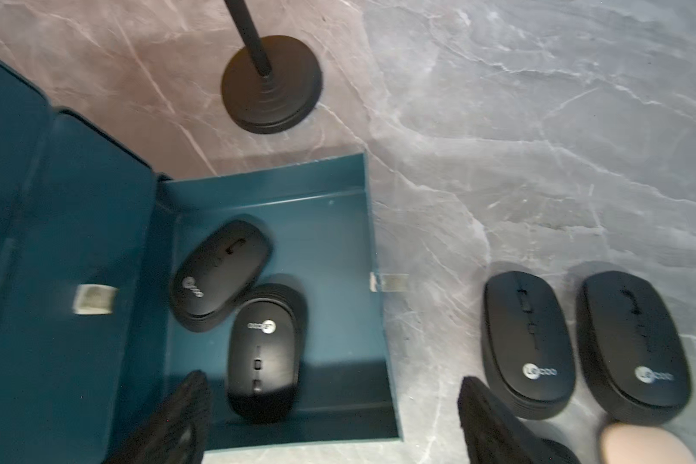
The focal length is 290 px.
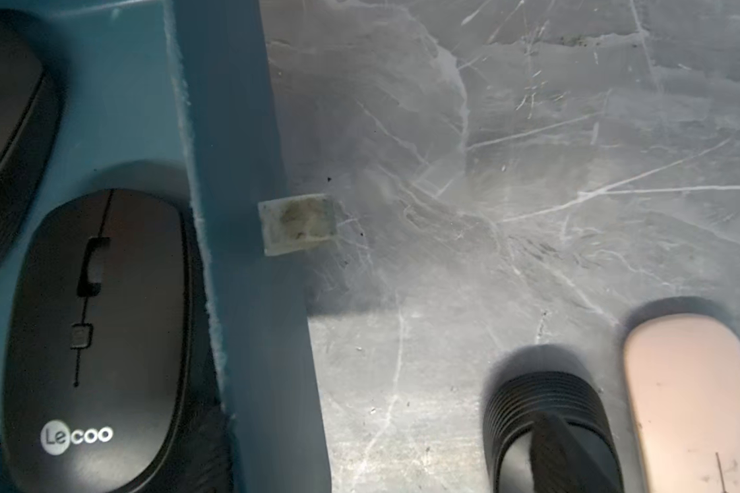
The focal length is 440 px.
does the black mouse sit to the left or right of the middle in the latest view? left
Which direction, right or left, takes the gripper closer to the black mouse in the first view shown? right
